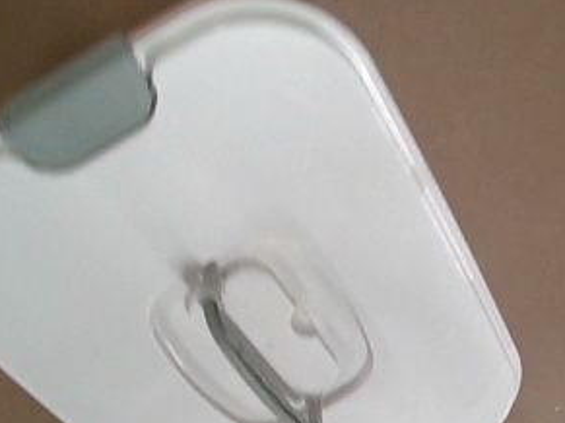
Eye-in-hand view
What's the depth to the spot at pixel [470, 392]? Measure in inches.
Roughly 17.7in from the viewpoint.
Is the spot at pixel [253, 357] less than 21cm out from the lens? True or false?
false
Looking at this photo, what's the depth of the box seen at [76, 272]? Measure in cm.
Somewhere near 37.5cm.
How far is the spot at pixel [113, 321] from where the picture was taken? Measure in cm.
Around 39.1cm.
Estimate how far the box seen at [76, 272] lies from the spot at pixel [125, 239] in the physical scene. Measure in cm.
Best guess: 2.9cm.
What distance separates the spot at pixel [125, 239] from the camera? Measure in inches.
That's 14.5in.
